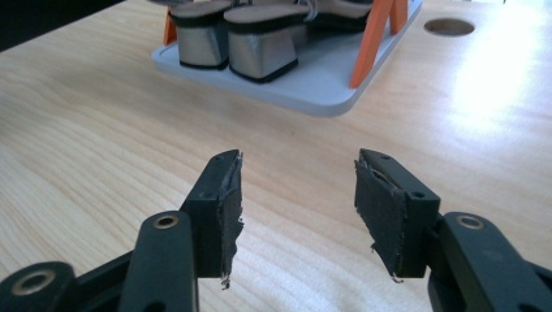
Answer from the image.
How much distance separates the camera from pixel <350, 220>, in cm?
16.3 cm.

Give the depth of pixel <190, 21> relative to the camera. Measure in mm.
249 mm.

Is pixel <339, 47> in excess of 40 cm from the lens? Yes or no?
No.

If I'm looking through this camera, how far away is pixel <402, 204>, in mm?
72 mm.

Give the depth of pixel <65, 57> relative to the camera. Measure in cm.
37.6 cm.

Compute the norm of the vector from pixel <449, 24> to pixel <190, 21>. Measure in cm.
27.7 cm.

